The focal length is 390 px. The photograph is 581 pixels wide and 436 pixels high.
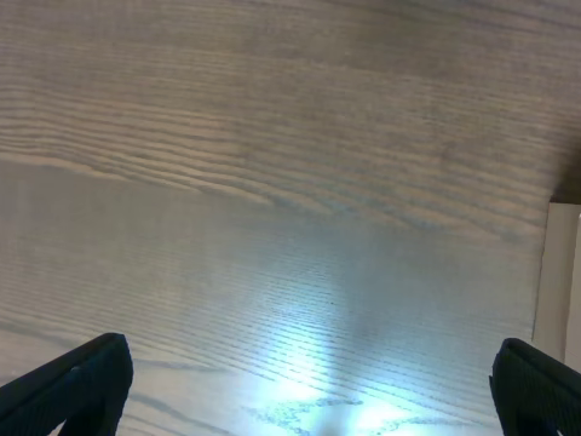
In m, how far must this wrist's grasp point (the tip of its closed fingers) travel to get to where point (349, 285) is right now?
0.299

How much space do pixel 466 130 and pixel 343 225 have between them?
146 millimetres

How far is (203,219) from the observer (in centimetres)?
41.1

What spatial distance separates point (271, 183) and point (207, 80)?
0.124 meters

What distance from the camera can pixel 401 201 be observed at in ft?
1.225

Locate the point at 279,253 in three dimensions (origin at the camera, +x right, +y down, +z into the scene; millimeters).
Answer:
(-11, 36, 398)

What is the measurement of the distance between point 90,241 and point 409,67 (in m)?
0.377

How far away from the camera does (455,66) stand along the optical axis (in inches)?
14.07

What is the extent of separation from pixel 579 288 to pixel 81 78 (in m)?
0.506

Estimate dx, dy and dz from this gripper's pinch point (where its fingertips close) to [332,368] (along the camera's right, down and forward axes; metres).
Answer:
(0.039, 0.119, 0.301)

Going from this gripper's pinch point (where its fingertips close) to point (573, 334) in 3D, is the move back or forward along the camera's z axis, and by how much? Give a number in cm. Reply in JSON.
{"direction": "forward", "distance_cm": 19.1}

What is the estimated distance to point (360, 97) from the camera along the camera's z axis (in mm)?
375

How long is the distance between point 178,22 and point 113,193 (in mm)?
190

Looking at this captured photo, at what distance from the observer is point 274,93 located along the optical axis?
1.280ft

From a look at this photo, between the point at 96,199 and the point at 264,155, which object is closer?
the point at 264,155

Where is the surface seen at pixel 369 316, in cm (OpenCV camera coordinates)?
(7.9, 9.8, 38.5)

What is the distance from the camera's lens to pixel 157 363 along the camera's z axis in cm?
43.1

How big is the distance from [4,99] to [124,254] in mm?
220

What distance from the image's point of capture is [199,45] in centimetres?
40.2

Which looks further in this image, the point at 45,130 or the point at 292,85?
the point at 45,130

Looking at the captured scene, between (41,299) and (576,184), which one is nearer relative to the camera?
(576,184)

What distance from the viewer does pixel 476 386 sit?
0.370 meters

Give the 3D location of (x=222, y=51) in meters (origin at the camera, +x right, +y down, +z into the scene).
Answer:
(-0.068, -0.167, 0.398)

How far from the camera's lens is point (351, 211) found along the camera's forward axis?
15.06 inches

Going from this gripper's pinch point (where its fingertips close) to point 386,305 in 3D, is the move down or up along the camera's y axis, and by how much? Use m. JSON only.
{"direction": "down", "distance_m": 0.052}
